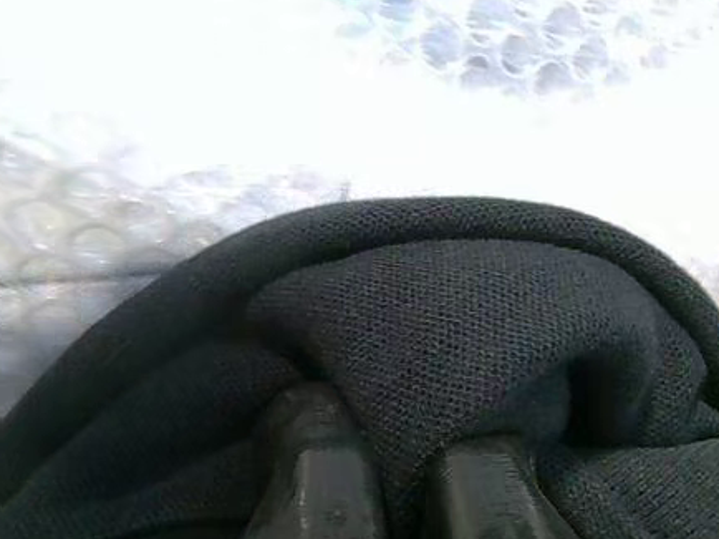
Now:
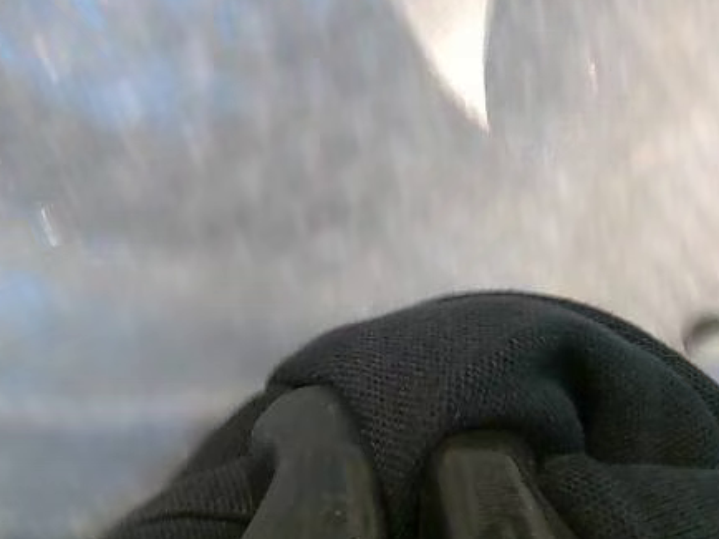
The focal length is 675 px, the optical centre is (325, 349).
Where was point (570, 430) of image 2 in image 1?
on the gripper
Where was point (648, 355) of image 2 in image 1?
on the gripper
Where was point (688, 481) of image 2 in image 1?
on the gripper
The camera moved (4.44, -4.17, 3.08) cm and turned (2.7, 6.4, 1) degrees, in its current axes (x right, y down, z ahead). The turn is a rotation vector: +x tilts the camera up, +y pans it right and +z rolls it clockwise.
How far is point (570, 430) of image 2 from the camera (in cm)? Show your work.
In image 1: it moves with the camera, so can't triangulate
Estimated depth ≈ 8.7 cm
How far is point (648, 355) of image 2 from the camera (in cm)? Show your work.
In image 1: it moves with the camera, so can't triangulate
Estimated depth ≈ 9.8 cm
